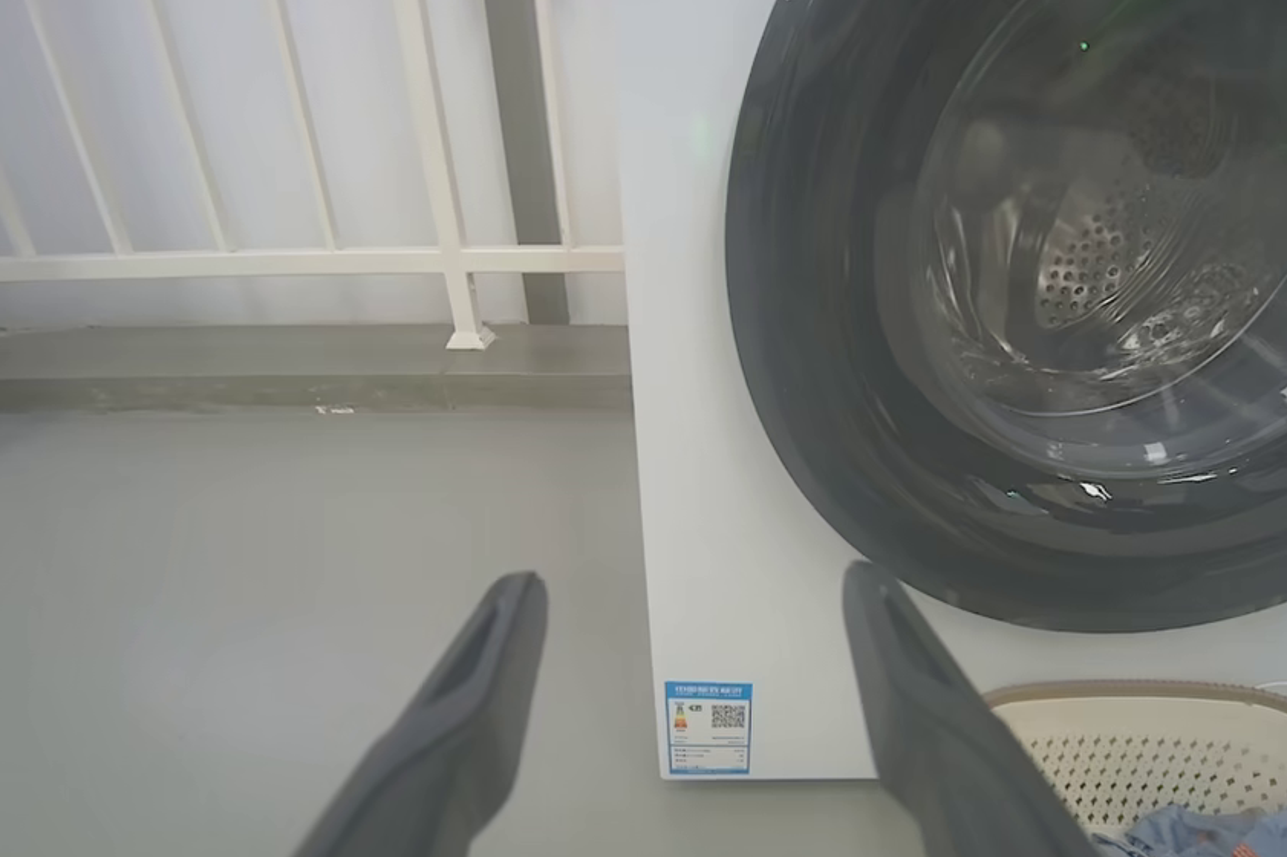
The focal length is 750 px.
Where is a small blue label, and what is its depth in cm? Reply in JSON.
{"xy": [706, 709], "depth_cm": 58.1}
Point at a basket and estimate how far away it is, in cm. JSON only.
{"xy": [1140, 742], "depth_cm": 57.7}
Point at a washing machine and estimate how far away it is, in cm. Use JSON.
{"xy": [1154, 219], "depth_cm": 43.3}
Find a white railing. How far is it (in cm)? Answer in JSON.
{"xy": [453, 260], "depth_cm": 127.3}
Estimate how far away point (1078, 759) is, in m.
0.58
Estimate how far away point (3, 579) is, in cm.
91.5
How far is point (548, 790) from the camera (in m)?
0.65
